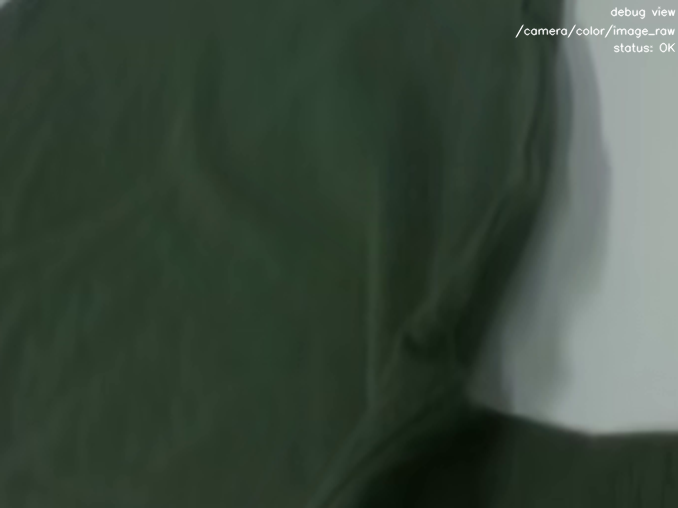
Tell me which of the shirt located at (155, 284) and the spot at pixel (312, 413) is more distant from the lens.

the shirt located at (155, 284)

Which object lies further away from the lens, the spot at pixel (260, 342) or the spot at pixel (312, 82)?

the spot at pixel (312, 82)

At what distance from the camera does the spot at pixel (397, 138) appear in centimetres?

around 38.7cm

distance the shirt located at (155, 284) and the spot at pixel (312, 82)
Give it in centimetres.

around 9.5cm

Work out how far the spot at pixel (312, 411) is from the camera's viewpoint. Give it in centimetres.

around 34.1cm

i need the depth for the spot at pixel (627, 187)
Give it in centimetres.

around 31.8cm

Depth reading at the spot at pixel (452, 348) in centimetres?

around 31.3cm

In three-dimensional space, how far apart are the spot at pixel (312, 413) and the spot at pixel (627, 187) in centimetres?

around 10.5cm

